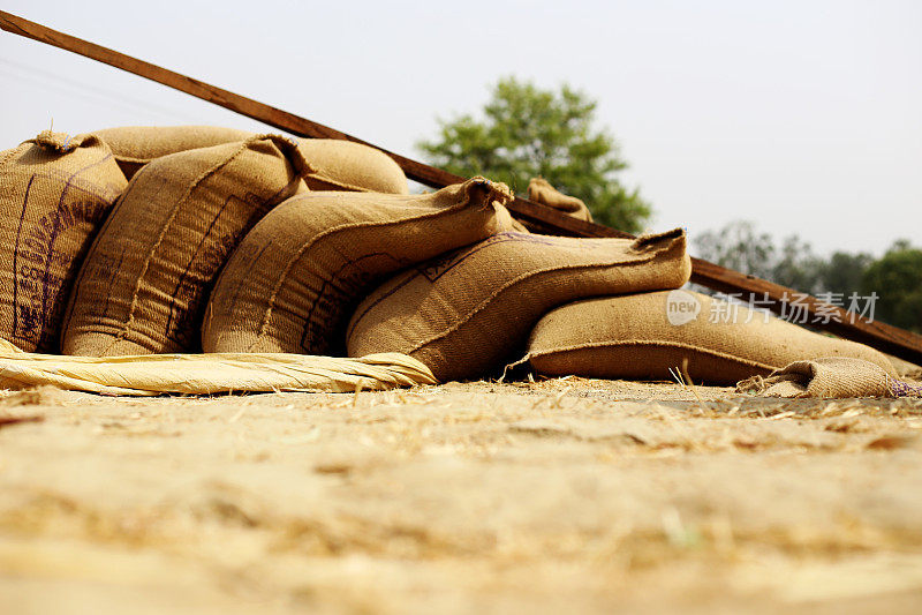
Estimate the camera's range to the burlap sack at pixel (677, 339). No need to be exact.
212 cm

